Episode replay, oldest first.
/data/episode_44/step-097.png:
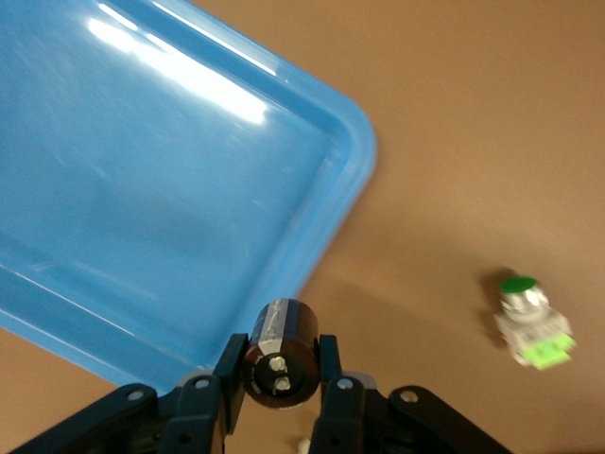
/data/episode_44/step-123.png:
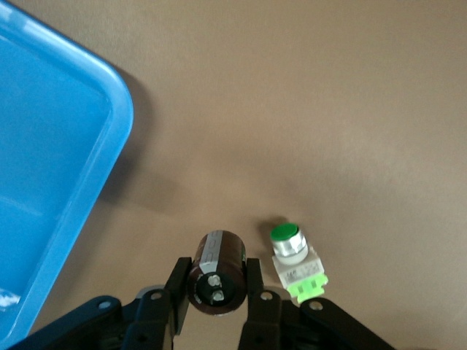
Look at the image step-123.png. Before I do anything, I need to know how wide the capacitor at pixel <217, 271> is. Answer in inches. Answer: 1.1 inches.
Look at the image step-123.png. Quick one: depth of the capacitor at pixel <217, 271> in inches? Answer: 5.4 inches.
